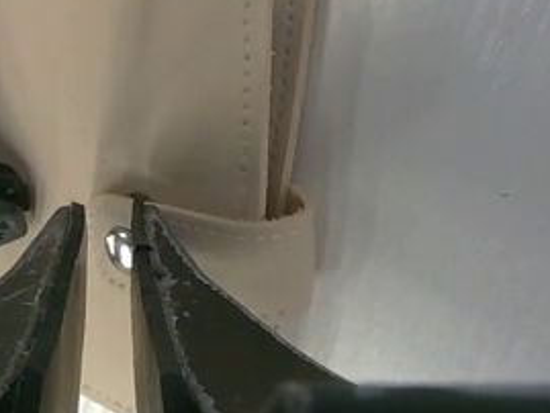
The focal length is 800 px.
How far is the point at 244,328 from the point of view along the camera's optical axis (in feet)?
0.304

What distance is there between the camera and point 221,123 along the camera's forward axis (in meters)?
0.142

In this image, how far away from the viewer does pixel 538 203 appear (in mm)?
135

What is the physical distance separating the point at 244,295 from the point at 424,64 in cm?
5.5

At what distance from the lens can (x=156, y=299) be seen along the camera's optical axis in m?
0.100

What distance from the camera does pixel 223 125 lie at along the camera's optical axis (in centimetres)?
14.2

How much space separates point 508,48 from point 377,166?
1.19 inches

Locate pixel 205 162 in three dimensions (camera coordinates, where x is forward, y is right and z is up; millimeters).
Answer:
(147, -13, 8)

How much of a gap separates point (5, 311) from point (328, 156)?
7.4 centimetres

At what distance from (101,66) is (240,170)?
3.3cm

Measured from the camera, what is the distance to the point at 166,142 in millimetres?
149

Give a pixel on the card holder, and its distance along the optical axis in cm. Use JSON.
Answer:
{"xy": [129, 76], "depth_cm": 14.5}

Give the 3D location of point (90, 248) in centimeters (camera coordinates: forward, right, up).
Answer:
(16.4, -3.8, -0.9)

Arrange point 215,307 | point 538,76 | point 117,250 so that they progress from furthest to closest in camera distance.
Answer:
point 117,250
point 538,76
point 215,307

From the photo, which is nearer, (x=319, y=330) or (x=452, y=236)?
(x=452, y=236)

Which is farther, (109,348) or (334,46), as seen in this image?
(109,348)

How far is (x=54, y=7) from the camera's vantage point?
146 mm

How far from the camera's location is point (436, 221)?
0.144m
